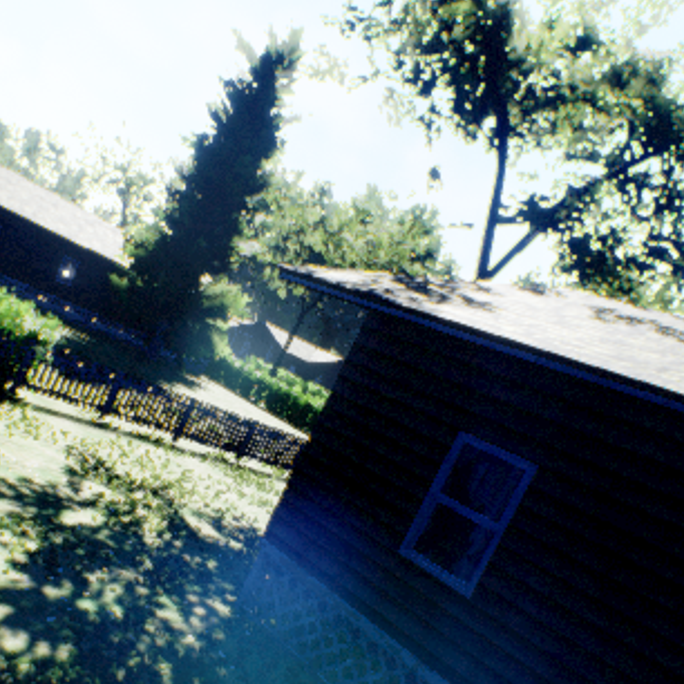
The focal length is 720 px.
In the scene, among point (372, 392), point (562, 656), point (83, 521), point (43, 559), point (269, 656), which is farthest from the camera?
point (83, 521)

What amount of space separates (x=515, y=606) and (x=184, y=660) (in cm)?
355

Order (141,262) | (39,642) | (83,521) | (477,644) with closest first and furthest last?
(39,642)
(477,644)
(83,521)
(141,262)

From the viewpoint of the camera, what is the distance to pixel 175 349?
42.4 metres

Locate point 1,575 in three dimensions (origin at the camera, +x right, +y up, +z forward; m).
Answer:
(-3.72, -2.53, 7.14)

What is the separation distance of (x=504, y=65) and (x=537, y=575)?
2196 centimetres

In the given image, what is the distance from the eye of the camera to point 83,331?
4080 centimetres

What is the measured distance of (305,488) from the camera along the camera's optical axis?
31.1 ft

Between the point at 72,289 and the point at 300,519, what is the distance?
123 ft

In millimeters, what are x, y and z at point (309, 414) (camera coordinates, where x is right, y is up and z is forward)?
(-2165, -4720, 45029)

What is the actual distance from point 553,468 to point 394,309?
7.68ft

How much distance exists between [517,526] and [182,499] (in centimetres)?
824

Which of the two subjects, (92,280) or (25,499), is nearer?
(25,499)

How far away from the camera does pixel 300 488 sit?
9.54m

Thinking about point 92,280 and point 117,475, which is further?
point 92,280

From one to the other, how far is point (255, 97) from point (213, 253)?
28.9ft

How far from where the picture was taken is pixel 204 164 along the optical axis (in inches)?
1612

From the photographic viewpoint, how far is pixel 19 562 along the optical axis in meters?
7.66

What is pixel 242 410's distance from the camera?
127 ft

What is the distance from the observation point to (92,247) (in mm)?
42135

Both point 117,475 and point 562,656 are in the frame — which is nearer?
point 562,656

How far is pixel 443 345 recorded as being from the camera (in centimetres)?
896

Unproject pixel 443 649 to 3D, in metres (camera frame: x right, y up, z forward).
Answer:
(1.10, -3.35, 7.55)
